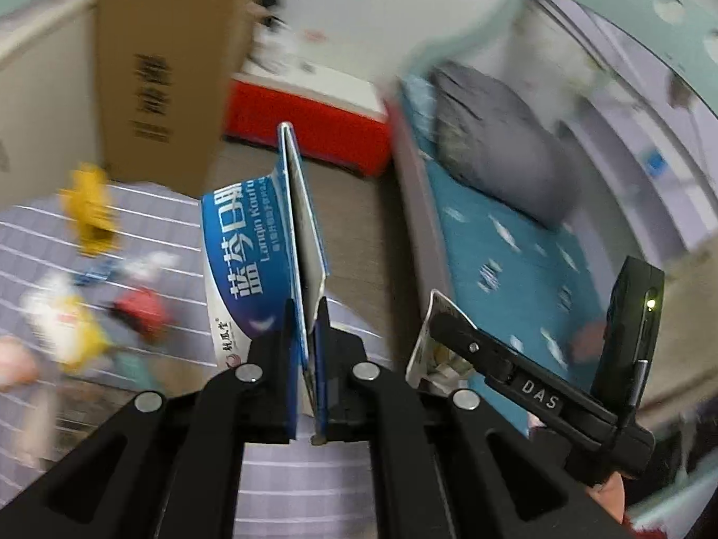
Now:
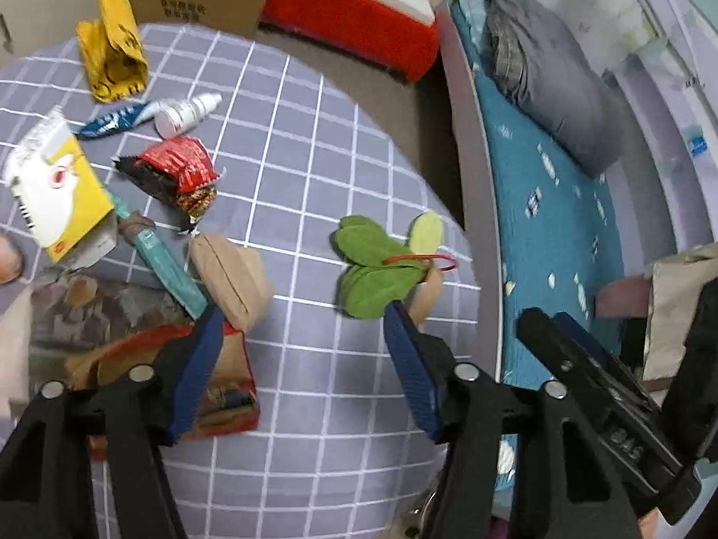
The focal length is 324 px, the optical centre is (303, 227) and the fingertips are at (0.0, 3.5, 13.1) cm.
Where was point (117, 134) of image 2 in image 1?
[100, 282]
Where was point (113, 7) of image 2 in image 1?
[86, 183]
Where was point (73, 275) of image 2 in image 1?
[83, 382]
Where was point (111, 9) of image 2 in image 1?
[84, 185]
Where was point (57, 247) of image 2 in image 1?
[75, 365]
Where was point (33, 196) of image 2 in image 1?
[54, 329]
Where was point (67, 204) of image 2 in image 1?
[77, 338]
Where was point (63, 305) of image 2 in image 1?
[75, 400]
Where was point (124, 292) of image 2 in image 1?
[116, 393]
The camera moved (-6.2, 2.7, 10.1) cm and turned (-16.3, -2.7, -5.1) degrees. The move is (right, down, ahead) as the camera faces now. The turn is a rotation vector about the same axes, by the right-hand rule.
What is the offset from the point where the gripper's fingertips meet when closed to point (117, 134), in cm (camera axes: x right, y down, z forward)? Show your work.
Match in image 1: (100, 282)
Lens distortion: too large to triangulate
Estimated depth ~ 22.1 cm
Right of the camera ~ -14.9 cm
Down from the camera ~ -7.4 cm
From the fingertips = (right, down, depth) - fingertips = (-14.9, -7.4, 22.1) - (0.0, 3.5, 13.1) = (-14.9, -10.9, 9.0) cm
If I closed now, would that point be between the fingertips? no
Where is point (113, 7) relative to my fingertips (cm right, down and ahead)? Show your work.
Match in image 1: (86, 183)
Lens distortion: too large to triangulate
Estimated depth ~ 18.3 cm
Right of the camera ~ -15.5 cm
Down from the camera ~ -17.9 cm
From the fingertips = (right, down, depth) - fingertips = (-15.5, -17.9, 18.3) - (0.0, 3.5, 13.1) = (-15.5, -21.4, 5.2) cm
If I closed now, would that point be between the fingertips? no
